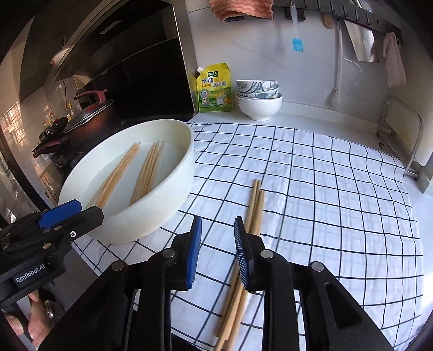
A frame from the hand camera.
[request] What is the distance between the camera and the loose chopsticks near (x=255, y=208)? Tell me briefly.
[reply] 23.3 cm or so.
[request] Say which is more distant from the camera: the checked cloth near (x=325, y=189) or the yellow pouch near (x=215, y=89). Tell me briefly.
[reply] Probably the yellow pouch.
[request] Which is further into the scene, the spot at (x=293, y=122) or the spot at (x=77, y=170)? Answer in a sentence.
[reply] The spot at (x=293, y=122) is the farther one.
